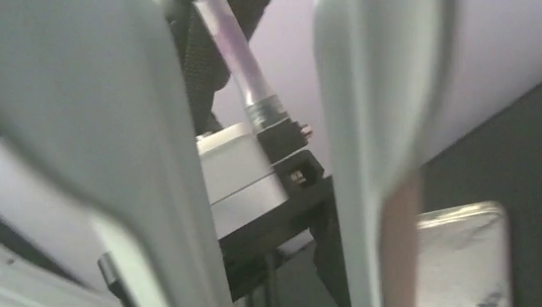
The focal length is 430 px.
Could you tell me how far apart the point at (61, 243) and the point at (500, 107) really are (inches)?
That's roughly 28.2 inches.
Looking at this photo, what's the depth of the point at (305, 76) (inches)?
I'd estimate 24.6 inches.
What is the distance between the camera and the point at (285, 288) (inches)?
24.0 inches from the camera.
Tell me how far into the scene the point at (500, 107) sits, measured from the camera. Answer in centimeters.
The depth is 66.0 centimeters.
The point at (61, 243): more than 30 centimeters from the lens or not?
yes
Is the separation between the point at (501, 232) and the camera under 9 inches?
no
